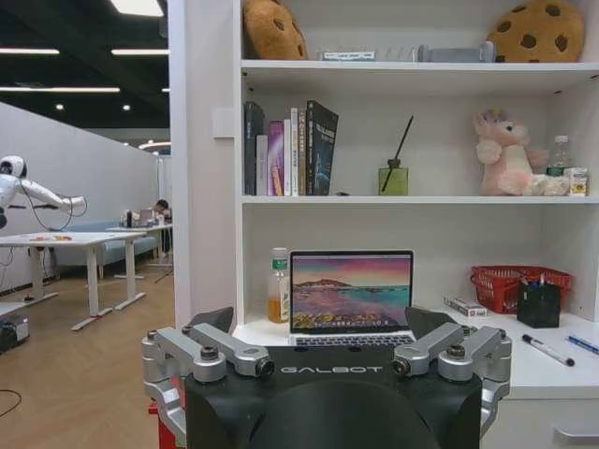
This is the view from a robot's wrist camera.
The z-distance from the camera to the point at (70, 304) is 12.6 ft.
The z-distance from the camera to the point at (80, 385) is 7.1 ft.
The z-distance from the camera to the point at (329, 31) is 3.8 ft.
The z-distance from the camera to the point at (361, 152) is 3.9 ft.
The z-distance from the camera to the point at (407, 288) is 3.0 ft.
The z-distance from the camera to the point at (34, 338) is 9.5 ft.
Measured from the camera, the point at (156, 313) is 11.6 ft away.
